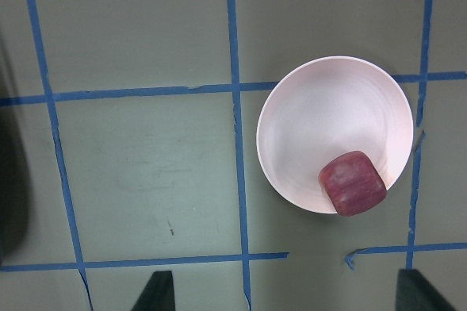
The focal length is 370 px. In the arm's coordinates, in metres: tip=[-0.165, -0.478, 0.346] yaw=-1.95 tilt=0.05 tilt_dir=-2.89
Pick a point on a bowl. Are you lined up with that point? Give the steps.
Bowl: pixel (338, 105)
Spot straight below the gripper: (264, 156)
Error right in the image ≈ 0.097 m
Error up in the image ≈ 0.060 m
Image right, in the arm's axes = (cos(yaw), sin(yaw)) = (cos(-1.95), sin(-1.95)) = (-0.370, -0.929)
Image up, in the arm's axes = (-sin(yaw), cos(yaw)) = (0.929, -0.370)
Move = error right · image right + error up · image up = 0.097 · (-0.370, -0.929) + 0.060 · (0.929, -0.370) = (0.020, -0.112) m
Target = tip + move = (-0.165, -0.478) + (0.020, -0.112) = (-0.145, -0.590) m
Length of the move = √(0.020² + (-0.112)²) = 0.114 m
Lined up (within 0.02 m)? 0.114 ≥ 0.02, so no
